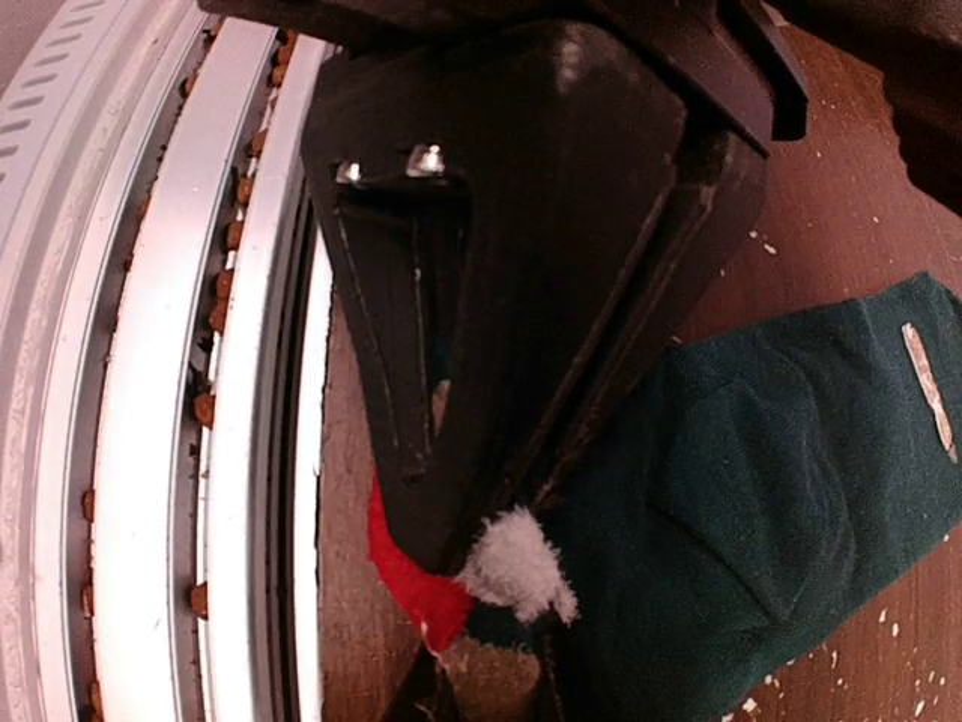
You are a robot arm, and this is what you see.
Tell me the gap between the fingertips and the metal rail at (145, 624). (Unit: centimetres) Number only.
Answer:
7.6
